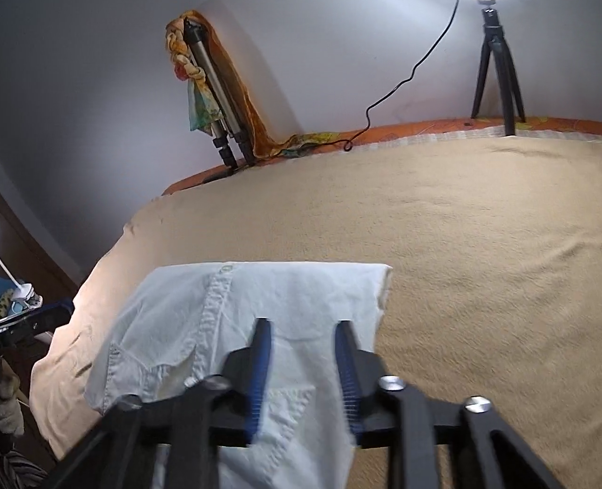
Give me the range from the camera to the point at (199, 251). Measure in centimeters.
About 39.7 cm.

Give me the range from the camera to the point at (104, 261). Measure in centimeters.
About 52.9 cm.

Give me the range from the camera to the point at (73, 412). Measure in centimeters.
About 26.5 cm.

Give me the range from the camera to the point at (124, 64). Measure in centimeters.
About 47.4 cm.

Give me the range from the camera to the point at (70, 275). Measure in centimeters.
About 138.0 cm.

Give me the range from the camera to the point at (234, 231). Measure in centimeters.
About 39.8 cm.

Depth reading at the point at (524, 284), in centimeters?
Approximately 18.2 cm.

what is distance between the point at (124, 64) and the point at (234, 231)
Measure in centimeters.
About 50.8 cm.

